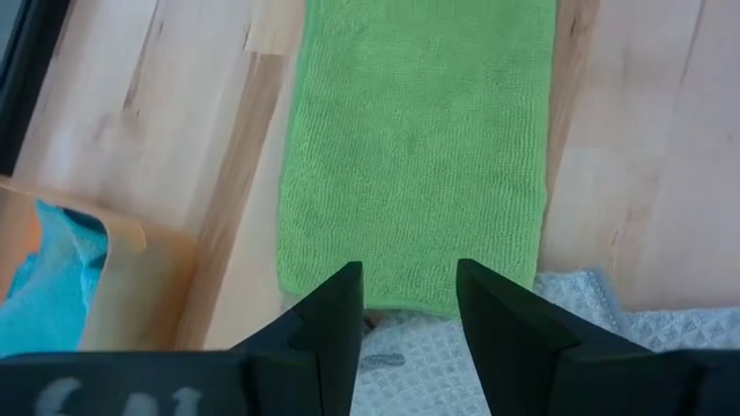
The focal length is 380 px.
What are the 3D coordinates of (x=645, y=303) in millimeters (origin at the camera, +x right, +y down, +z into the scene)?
(128, 43, 175)

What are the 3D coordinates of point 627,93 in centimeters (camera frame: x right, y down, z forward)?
(12.8, -6.0, 18.8)

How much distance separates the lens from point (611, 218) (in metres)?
0.183

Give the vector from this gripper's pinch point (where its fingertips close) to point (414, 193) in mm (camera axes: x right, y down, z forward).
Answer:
(13, -29, 102)

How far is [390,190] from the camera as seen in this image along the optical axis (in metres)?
0.215

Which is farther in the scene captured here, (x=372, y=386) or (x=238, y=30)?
(x=238, y=30)

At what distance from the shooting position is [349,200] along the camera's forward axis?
0.219m

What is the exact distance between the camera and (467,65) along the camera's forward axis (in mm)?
212

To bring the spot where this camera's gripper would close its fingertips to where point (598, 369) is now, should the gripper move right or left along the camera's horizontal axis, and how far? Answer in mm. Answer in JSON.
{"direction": "right", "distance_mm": 19}

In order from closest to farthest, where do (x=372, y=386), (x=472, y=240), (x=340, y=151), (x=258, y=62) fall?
(x=372, y=386), (x=472, y=240), (x=340, y=151), (x=258, y=62)

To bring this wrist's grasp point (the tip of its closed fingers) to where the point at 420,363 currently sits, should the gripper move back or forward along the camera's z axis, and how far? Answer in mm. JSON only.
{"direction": "forward", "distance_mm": 64}

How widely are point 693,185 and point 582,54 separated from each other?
0.084m

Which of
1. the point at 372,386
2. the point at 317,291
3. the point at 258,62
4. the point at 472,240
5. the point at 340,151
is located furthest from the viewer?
the point at 258,62

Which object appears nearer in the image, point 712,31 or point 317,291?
point 317,291

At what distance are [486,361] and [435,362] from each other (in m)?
0.097

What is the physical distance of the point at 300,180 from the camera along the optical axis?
0.224m

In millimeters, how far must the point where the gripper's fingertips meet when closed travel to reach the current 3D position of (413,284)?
88

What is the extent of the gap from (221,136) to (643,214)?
0.251 metres

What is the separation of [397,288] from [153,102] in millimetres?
227

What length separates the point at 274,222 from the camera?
0.234m

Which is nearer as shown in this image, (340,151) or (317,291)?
(317,291)

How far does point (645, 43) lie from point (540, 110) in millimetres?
59

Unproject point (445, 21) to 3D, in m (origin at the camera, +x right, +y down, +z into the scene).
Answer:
(0.043, -0.112, 0.219)

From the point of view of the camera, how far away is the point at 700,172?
17.5cm

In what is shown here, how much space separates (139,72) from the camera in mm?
282

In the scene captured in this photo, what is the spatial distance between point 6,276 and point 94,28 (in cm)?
21.0

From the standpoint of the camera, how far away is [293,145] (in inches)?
9.03
